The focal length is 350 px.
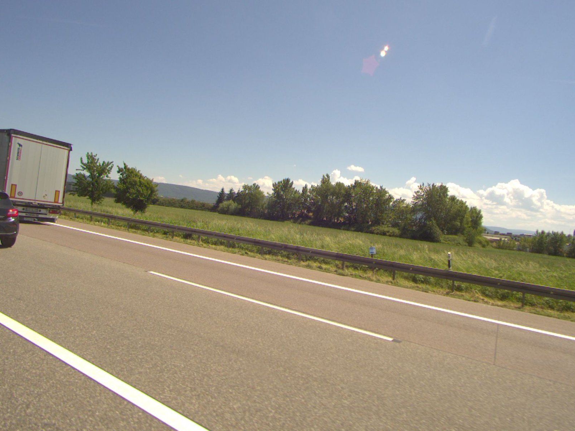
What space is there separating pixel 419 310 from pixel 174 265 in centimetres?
655

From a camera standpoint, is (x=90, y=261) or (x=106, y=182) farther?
(x=106, y=182)

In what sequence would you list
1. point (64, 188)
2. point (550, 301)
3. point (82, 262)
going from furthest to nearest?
point (64, 188)
point (550, 301)
point (82, 262)

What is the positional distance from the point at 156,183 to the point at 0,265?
25.3 meters

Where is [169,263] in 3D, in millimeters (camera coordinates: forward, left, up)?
(10380, 3471, -1350)

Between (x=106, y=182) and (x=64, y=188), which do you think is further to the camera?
(x=106, y=182)

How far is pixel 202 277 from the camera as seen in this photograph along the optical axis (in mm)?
8725

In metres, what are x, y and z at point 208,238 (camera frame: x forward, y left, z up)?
(20.09, 4.49, -1.28)

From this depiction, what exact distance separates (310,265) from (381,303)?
5.78m

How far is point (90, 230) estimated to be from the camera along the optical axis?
706 inches

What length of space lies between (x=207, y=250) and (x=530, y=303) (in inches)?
498

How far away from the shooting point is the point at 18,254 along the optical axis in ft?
27.9

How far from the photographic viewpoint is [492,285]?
1106 centimetres

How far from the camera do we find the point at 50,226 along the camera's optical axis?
55.6 feet

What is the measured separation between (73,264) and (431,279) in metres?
12.1

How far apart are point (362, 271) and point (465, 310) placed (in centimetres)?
606

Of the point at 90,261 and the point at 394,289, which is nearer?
the point at 90,261

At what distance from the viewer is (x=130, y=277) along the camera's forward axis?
7.55 meters

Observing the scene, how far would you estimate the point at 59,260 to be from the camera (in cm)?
841

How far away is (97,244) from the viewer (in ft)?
41.3

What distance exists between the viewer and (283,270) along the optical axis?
12.3 m

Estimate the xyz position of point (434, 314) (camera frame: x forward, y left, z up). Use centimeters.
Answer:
(800, -334, -216)

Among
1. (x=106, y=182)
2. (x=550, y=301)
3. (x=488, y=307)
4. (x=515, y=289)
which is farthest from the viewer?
(x=106, y=182)
